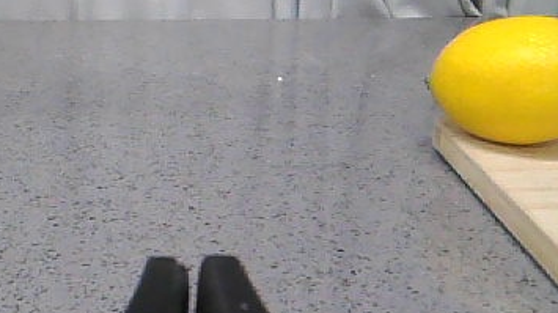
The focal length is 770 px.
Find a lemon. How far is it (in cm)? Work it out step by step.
Pixel: (524, 79)
Edge pixels: (521, 16), (521, 143)
Size in the image = 143 - 16 = 127 px
True size ~ 6.5 cm
Distance = focal length * true size / size in the image = 770 * 6.5 / 127 = 39.4 cm
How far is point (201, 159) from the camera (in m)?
0.444
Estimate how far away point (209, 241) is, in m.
0.354
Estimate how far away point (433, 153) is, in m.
0.451
